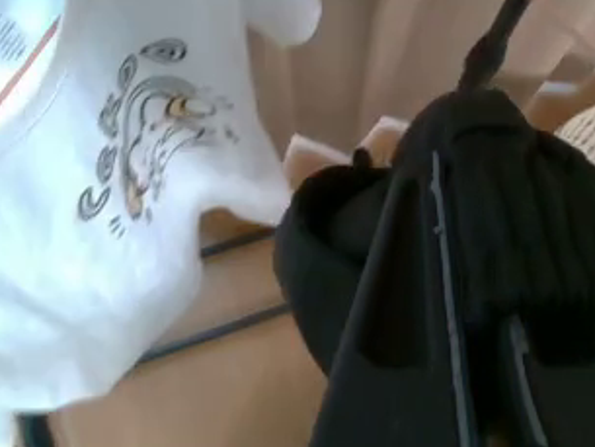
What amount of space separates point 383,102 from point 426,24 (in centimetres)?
24.2

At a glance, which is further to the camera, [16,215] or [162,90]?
[162,90]

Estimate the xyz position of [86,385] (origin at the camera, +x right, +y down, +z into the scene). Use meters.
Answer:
(-0.179, 0.141, 0.601)

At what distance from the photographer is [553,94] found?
1458 millimetres

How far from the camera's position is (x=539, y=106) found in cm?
145.0

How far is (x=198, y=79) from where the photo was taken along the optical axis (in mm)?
578

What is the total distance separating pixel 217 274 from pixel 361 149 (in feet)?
1.30

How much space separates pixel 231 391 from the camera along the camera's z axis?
50.93 inches

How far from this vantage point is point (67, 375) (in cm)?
56.4

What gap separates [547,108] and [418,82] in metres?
0.45

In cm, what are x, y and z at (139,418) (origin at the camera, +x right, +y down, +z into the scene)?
(-29.0, 37.1, 129.1)

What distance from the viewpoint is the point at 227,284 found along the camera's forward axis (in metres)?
1.35

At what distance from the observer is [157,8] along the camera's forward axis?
1.565ft

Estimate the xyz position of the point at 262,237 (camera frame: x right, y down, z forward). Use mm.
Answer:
(-65, 28, 1370)

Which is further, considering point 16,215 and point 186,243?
point 186,243

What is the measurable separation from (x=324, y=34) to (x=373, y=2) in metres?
0.11

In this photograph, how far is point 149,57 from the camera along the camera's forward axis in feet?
1.73

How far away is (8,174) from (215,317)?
0.94m

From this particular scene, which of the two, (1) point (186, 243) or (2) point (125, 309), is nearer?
(2) point (125, 309)

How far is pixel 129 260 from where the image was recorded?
66.3 centimetres

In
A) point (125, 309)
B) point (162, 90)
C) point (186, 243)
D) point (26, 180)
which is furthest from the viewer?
point (186, 243)

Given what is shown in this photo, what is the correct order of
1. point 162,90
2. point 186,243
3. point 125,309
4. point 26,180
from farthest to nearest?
point 186,243, point 125,309, point 162,90, point 26,180

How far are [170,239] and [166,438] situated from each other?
2.078 ft
